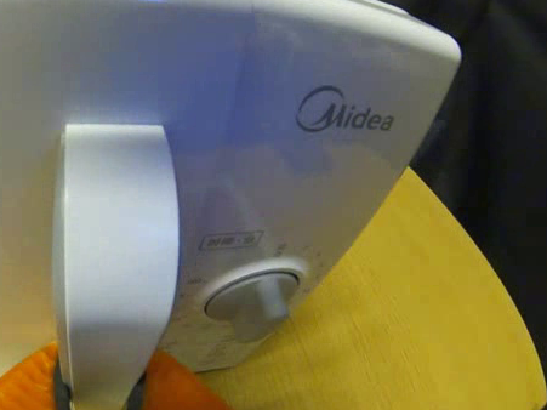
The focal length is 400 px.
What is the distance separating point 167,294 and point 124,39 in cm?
5.3

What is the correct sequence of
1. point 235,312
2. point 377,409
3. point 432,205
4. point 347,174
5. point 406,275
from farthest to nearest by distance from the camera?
1. point 432,205
2. point 406,275
3. point 377,409
4. point 235,312
5. point 347,174

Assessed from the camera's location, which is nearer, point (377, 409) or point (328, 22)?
point (328, 22)

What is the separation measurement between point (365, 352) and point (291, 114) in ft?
0.901

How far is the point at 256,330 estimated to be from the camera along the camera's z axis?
0.452 feet

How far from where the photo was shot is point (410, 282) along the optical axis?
380mm

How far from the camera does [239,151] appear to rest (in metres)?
0.091

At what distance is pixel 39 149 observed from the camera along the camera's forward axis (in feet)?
0.228

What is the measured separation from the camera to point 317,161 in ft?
0.343

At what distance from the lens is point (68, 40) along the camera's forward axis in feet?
0.185

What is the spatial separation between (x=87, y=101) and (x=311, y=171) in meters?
0.062

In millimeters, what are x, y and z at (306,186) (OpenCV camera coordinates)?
(9, -6, 110)

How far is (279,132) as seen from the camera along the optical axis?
0.301ft

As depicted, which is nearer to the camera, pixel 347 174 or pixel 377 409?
pixel 347 174

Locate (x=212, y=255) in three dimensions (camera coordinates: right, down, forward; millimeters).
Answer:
(-18, 17, 118)

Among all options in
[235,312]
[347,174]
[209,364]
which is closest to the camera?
[347,174]

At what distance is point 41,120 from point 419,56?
9.6 cm

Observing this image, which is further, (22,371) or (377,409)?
(377,409)

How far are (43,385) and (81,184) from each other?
8.5 centimetres

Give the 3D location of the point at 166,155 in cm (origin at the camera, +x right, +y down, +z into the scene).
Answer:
(-2.0, -1.1, 7.1)

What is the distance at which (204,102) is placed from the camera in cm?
7.8

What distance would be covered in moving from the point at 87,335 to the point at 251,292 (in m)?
0.079

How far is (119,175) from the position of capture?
63 millimetres
